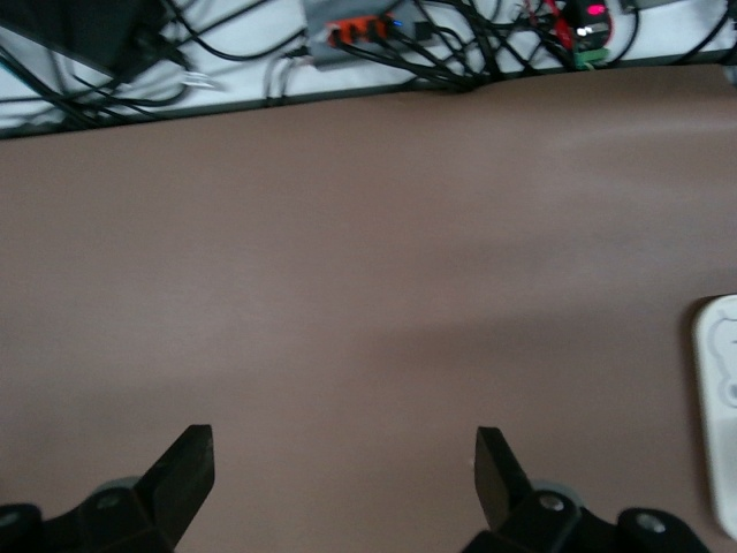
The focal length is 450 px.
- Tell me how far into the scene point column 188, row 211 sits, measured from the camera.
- 15.8 inches
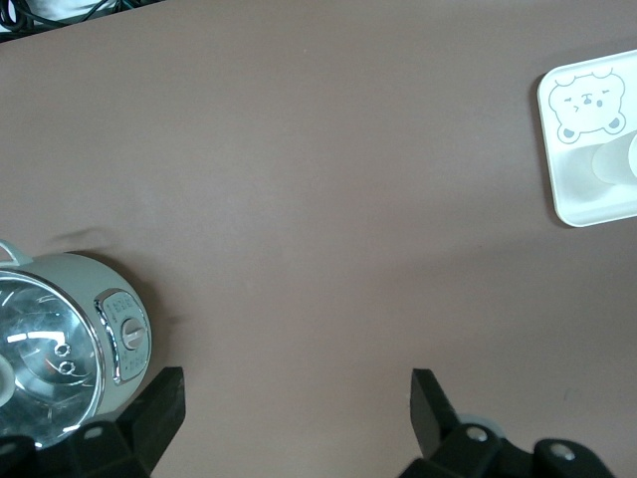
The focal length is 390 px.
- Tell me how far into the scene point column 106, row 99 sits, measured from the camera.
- 21.9 inches
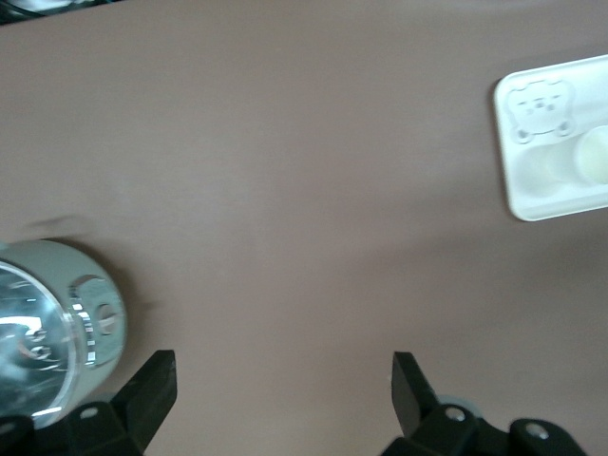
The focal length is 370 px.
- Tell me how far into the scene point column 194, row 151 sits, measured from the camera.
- 21.7 inches
